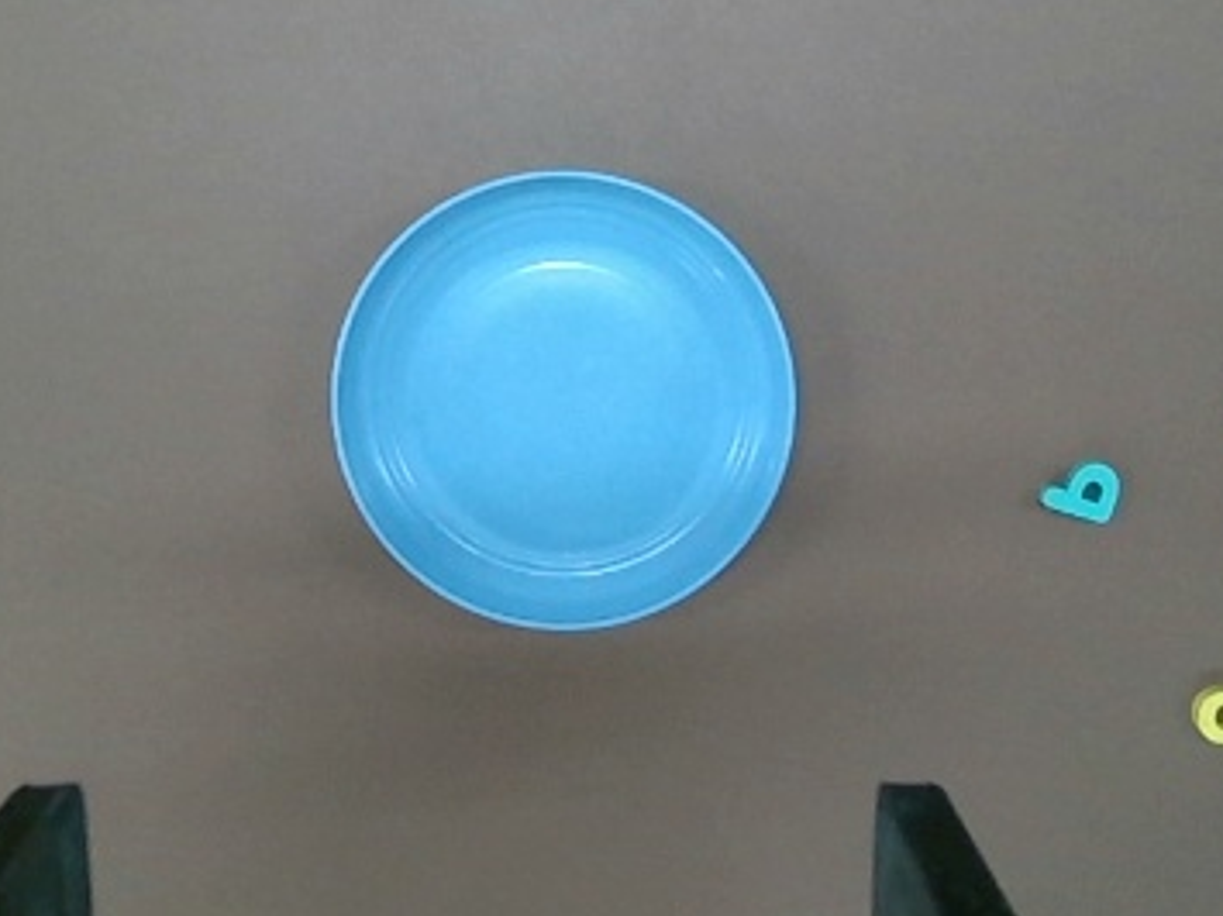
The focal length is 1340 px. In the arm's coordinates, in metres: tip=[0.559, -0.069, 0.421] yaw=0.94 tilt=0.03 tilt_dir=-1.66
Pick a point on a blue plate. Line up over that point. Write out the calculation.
Blue plate: pixel (563, 397)
Going straight down, the gripper lands at: (574, 351)
Offset right in the image: about -0.005 m
Offset up in the image: about -0.021 m
Image right, in the arm's axes = (cos(yaw), sin(yaw)) = (cos(0.94), sin(0.94)) = (0.590, 0.808)
Image up, in the arm's axes = (-sin(yaw), cos(yaw)) = (-0.808, 0.590)
Move = offset right * image right + offset up * image up = -0.005 * (0.590, 0.808) + (-0.021) * (-0.808, 0.590) = (0.014, -0.016) m
New position = tip + move = (0.559, -0.069) + (0.014, -0.016) = (0.573, -0.085) m
Distance to move = sqrt(0.014^2 + (-0.016)^2) = 0.021 m
Lined up to begin with (within 0.02 m)? 0.021 >= 0.02, so no
